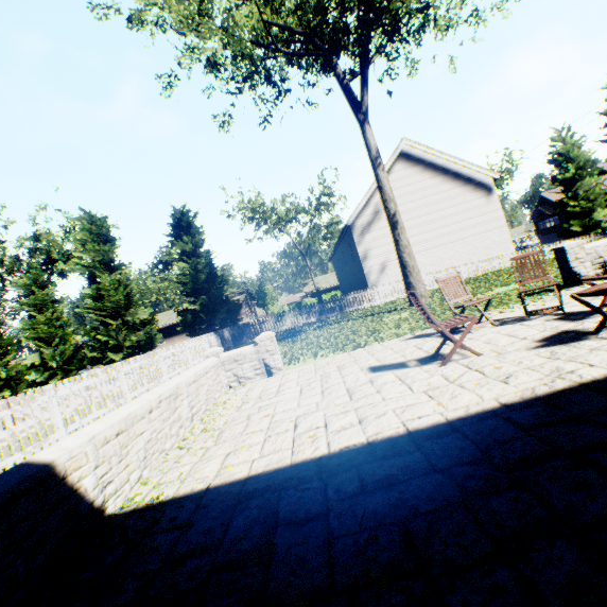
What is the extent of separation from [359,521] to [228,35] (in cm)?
1675

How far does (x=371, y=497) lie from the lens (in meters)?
2.38

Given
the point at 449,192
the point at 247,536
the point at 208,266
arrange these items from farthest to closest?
the point at 208,266, the point at 449,192, the point at 247,536

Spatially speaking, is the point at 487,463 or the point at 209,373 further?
the point at 209,373

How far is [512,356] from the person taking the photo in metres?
4.46

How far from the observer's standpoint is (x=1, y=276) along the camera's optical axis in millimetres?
36237

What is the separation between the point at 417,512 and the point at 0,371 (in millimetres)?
33182

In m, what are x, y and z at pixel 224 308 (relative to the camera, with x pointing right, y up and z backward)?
(-6.15, -0.37, -26.15)

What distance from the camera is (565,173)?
29256 mm

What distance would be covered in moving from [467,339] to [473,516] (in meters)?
4.56

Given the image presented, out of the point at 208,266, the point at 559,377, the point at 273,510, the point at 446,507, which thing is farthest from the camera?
the point at 208,266

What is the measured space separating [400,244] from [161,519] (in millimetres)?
13162

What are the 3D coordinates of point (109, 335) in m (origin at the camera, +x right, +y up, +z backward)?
(-14.51, -2.43, -24.94)

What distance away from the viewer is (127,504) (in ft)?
10.8

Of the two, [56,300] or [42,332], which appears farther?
[56,300]

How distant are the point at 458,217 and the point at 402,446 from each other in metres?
24.3

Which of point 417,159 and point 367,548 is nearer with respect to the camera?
point 367,548

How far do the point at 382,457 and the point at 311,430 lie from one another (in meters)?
1.22

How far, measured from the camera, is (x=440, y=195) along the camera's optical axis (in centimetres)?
2391

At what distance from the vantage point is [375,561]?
1820 millimetres

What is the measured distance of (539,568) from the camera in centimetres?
154

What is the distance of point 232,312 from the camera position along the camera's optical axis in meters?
29.3

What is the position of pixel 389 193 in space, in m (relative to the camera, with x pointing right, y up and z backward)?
(3.61, 4.60, -14.33)
